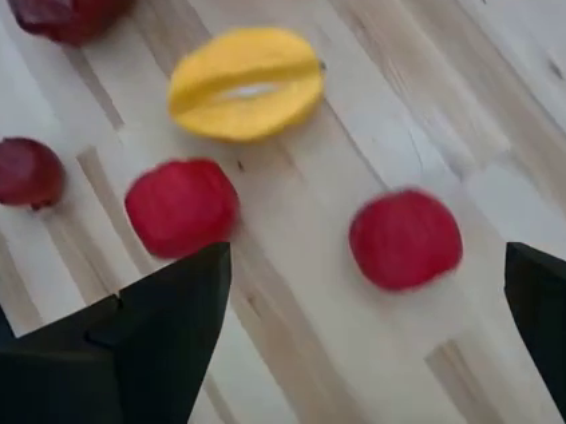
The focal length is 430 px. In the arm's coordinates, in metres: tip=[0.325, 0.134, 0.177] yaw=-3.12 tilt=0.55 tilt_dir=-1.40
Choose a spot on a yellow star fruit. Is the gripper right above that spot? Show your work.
Yellow star fruit: pixel (248, 82)
Where the gripper would land: (369, 261)
Error right in the picture ≈ -0.072 m
Error up in the picture ≈ 0.110 m
Picture right, in the arm's axes = (cos(yaw), sin(yaw)) = (cos(-3.12), sin(-3.12)) = (-1.000, -0.022)
Picture up, in the arm's axes = (-sin(yaw), cos(yaw)) = (0.022, -1.000)
Move = error right × picture right + error up × picture up = -0.072 × (-1.000, -0.022) + 0.110 × (0.022, -1.000) = (0.074, -0.108) m
Goal = tip + move = (0.325, 0.134) + (0.074, -0.108) = (0.399, 0.026) m
Length of the move = √(0.074² + (-0.108)²) = 0.131 m
Lined up (within 0.02 m)? 0.131 ≥ 0.02, so no
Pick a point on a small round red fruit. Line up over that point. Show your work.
Small round red fruit: pixel (406, 240)
Where the gripper would land: (369, 261)
Error right in the picture ≈ 0.020 m
Error up in the picture ≈ 0.012 m
Picture right, in the arm's axes = (cos(yaw), sin(yaw)) = (cos(-3.12), sin(-3.12)) = (-1.000, -0.022)
Picture up, in the arm's axes = (-sin(yaw), cos(yaw)) = (0.022, -1.000)
Move = error right × picture right + error up × picture up = 0.020 × (-1.000, -0.022) + 0.012 × (0.022, -1.000) = (-0.020, -0.012) m
Goal = tip + move = (0.325, 0.134) + (-0.020, -0.012) = (0.305, 0.122) m
Length of the move = √((-0.020)² + (-0.012)²) = 0.023 m
Lined up before the move (within 0.02 m)? 0.023 ≥ 0.02, so no
